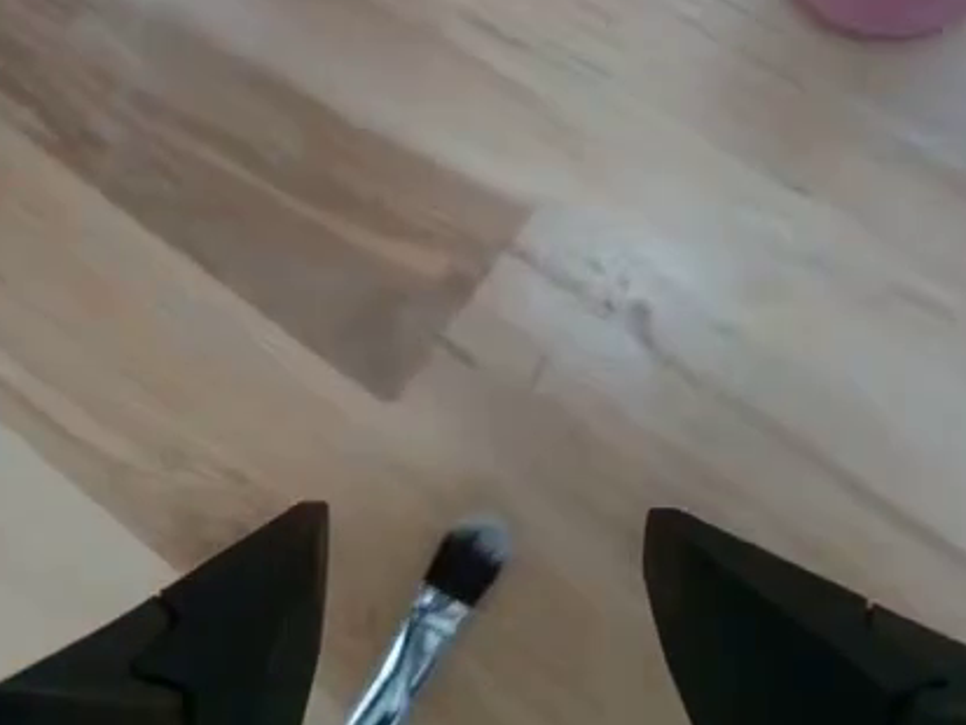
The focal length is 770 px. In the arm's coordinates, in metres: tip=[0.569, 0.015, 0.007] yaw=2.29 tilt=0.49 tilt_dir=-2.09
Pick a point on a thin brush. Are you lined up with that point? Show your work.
Thin brush: pixel (417, 648)
Where the gripper would land: (501, 528)
Gap right in the picture ≈ -0.013 m
Gap up in the picture ≈ -0.019 m
Picture right, in the arm's axes = (cos(yaw), sin(yaw)) = (cos(2.29), sin(2.29)) = (-0.659, 0.752)
Picture up, in the arm's axes = (-sin(yaw), cos(yaw)) = (-0.752, -0.659)
Move = gap right · picture right + gap up · picture up = -0.013 · (-0.659, 0.752) + (-0.019) · (-0.752, -0.659) = (0.023, 0.003) m
New position = tip + move = (0.569, 0.015) + (0.023, 0.003) = (0.592, 0.018) m
Length of the move = √(0.023² + 0.003²) = 0.023 m
Lined up (within 0.02 m)? 0.023 ≥ 0.02, so no
